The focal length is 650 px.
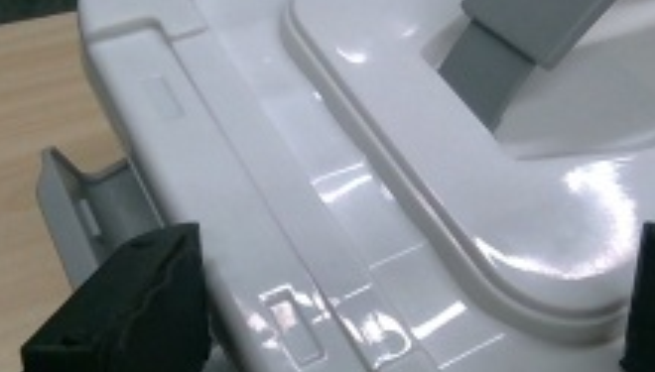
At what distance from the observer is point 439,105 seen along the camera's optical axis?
4.97 inches

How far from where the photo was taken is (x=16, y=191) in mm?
269

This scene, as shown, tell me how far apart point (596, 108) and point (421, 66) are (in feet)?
0.129

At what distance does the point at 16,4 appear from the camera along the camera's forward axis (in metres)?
1.309

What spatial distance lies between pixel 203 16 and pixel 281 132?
42mm

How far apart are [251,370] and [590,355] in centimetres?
5.0

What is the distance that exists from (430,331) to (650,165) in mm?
62

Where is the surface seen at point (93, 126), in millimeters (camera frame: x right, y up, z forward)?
(-103, 26, 294)

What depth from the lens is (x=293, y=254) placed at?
0.096 metres

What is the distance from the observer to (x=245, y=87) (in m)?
0.122

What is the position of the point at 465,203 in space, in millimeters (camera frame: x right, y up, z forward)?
(23, -3, 106)

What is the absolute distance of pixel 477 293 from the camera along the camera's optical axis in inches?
3.80

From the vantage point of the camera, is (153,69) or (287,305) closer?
(287,305)

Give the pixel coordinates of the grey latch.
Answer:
[102, 221]

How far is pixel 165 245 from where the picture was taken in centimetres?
8.6

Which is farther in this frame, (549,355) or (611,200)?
(611,200)

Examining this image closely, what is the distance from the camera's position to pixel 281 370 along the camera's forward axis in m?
0.085
